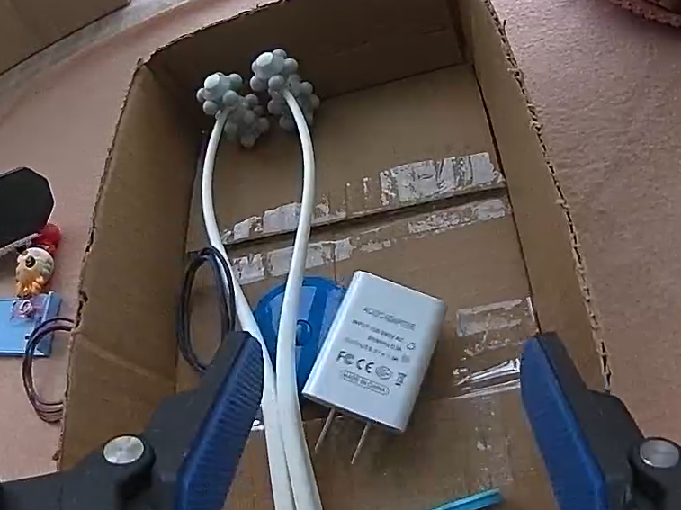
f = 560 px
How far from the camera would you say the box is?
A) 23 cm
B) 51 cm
A
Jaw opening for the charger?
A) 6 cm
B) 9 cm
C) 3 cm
C
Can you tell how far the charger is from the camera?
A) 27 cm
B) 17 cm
B
